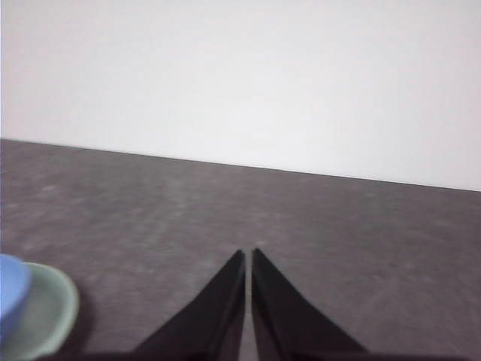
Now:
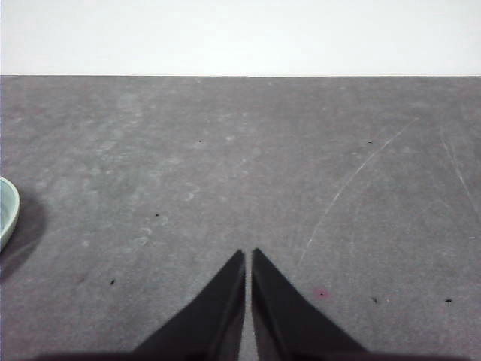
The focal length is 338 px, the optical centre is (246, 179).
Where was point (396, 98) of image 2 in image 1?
[425, 211]
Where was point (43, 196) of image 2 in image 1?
[92, 292]
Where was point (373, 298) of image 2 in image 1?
out of view
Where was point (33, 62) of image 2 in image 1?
[97, 140]
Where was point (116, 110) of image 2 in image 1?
[163, 198]
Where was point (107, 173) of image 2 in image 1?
[149, 272]
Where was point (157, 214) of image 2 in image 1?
hidden
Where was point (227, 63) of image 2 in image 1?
[266, 157]
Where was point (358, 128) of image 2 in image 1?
[385, 245]
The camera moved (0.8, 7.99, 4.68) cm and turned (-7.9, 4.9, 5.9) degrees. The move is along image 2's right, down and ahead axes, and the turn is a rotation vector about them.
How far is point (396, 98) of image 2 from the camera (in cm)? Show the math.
Match in image 1: (425, 211)
Lens distortion: small
Without the rotation = (425, 211) rotated by (7.9, -4.9, -5.9) degrees = (389, 148)
Parallax in y = 148 - 98 = 50 px
Pixels from centre = 148 - 179 = -31 px
Depth = (focal length × move down - pixels from centre × move ahead) / parallax = (338 × 7.99 - (-31) × 4.68) / 50 = (2700.62 - (-145.08)) / 50 = 2845.7 / 50 = 56.9 cm
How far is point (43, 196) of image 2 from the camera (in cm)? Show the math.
Match in image 1: (92, 292)
Lens distortion: small
Without the rotation = (92, 292) rotated by (7.9, -4.9, -5.9) degrees = (73, 262)
Parallax in y = 262 - 196 = 66 px
Pixels from centre = 262 - 179 = 83 px
Depth = (focal length × move down - pixels from centre × move ahead) / parallax = (338 × 7.99 - 83 × 4.68) / 66 = (2700.62 - 388.44) / 66 = 2312.18 / 66 = 35.0 cm
